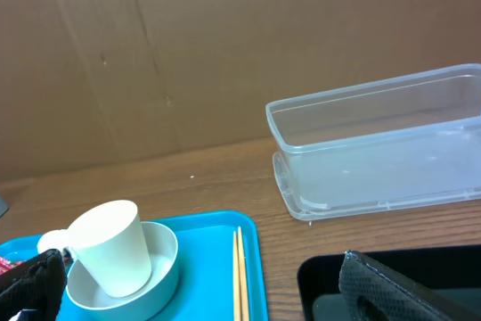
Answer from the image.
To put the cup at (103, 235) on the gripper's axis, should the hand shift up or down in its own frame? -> down
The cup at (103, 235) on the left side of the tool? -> yes
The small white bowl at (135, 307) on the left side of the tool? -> yes
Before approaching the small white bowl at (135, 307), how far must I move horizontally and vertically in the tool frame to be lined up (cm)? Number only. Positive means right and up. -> [-6.2, -16.6]
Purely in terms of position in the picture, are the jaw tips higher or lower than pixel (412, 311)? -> higher
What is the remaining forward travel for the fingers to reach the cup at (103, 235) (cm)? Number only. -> 15.5
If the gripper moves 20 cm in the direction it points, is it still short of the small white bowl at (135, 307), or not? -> no
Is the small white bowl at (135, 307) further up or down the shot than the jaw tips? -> down
